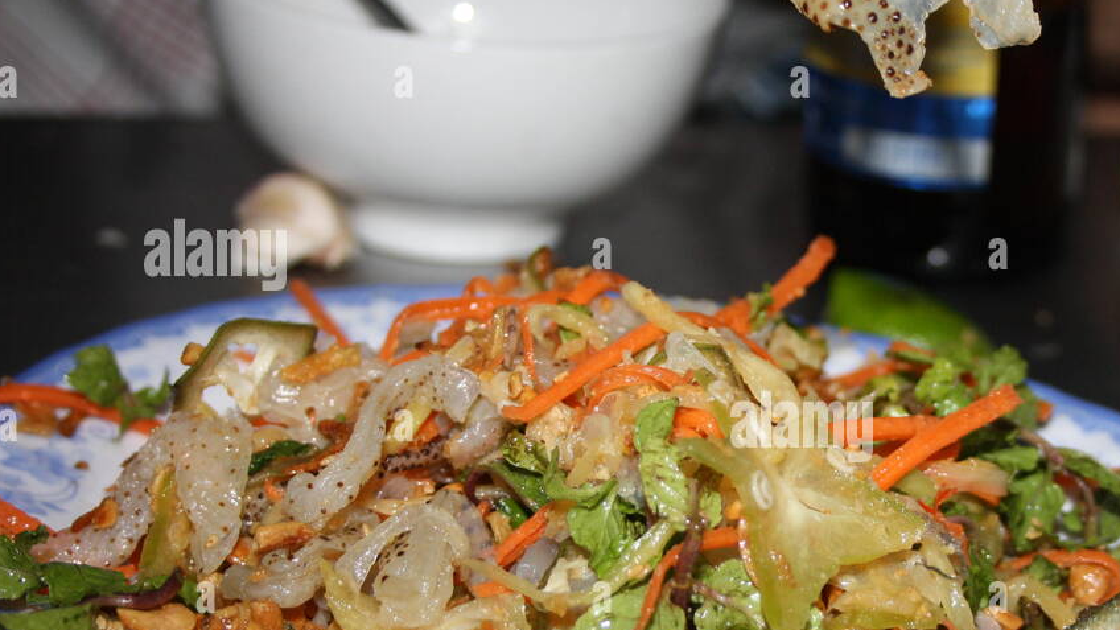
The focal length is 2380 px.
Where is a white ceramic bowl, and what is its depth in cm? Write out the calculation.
Location: (473, 70)
Edge pixels: (219, 50), (694, 81)
Span in the image = sqrt((694 - 219)^2 + (81 - 50)^2) = 476 px
Real span: about 11.2 cm
Depth = focal length * real span / span in the image = 2380 * 11.2 / 476 = 56.0 cm
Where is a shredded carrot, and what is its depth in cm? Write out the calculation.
Location: (585, 371)
Edge pixels: (509, 418), (658, 326)
Span in the image = sqrt((658 - 509)^2 + (418 - 326)^2) = 175 px
Real span: about 2.9 cm
Depth = focal length * real span / span in the image = 2380 * 2.9 / 175 = 39.4 cm
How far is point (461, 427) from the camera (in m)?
0.402
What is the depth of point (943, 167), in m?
0.571
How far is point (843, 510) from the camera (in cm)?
38.5
